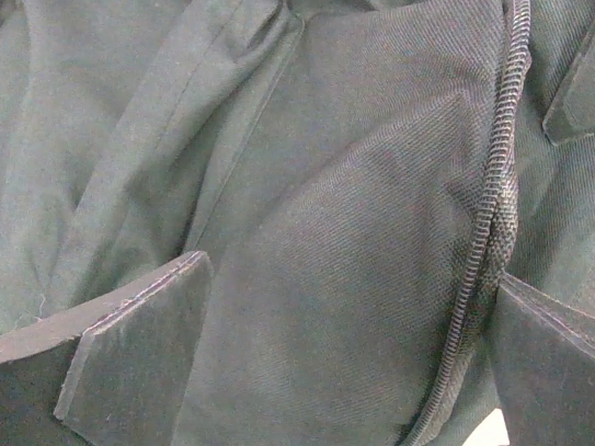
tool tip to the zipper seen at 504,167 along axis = 2.4cm
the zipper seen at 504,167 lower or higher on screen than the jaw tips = Higher
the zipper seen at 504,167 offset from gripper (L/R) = Right by 5.0cm
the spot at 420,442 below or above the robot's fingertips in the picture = Below
